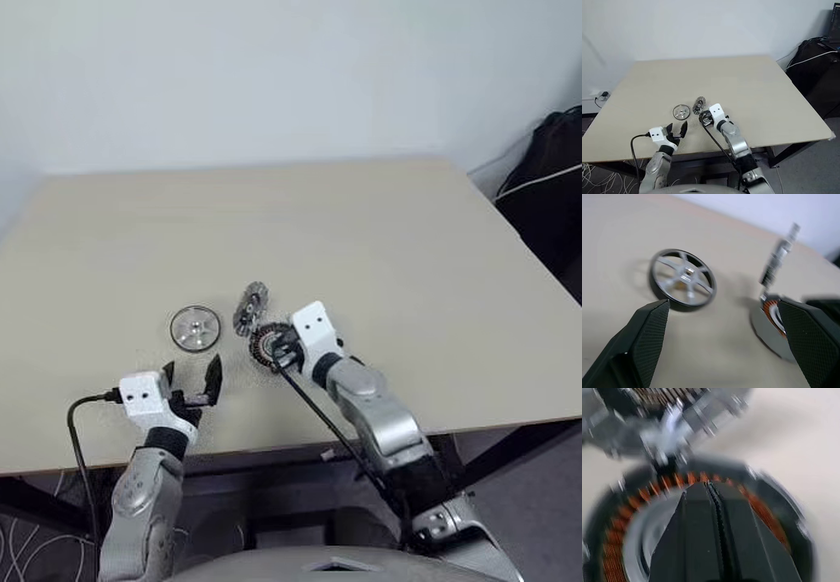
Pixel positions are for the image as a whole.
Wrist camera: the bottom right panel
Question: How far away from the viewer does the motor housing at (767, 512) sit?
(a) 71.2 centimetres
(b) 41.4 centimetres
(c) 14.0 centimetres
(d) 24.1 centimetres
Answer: c

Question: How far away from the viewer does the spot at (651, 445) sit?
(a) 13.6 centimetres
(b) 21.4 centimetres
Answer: a

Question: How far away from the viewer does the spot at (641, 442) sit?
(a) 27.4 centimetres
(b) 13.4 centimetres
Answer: b

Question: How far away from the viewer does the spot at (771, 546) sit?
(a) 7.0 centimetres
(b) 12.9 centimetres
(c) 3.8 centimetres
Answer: a

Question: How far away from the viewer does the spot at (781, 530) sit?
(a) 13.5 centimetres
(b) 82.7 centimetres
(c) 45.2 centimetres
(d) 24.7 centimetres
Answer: a

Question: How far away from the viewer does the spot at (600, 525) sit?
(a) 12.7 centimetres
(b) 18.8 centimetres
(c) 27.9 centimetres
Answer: a

